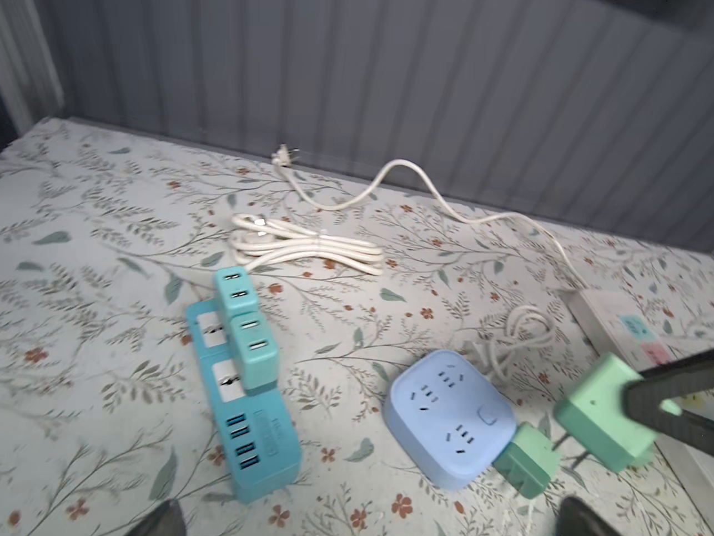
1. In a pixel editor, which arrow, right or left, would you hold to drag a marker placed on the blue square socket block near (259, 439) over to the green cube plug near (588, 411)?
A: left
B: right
B: right
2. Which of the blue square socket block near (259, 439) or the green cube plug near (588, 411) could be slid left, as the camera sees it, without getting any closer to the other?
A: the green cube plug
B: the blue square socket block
B: the blue square socket block
